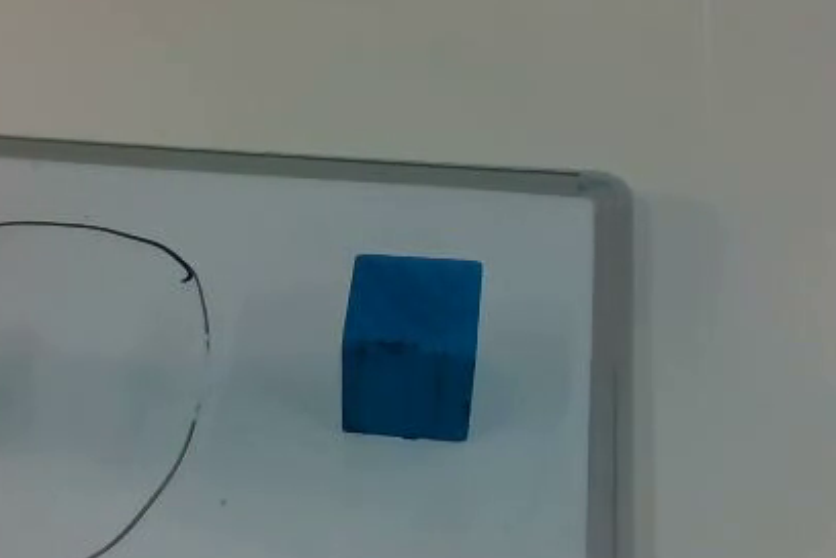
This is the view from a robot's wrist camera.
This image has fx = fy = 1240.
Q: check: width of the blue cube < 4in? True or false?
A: True
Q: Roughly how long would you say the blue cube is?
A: Approx. 3in
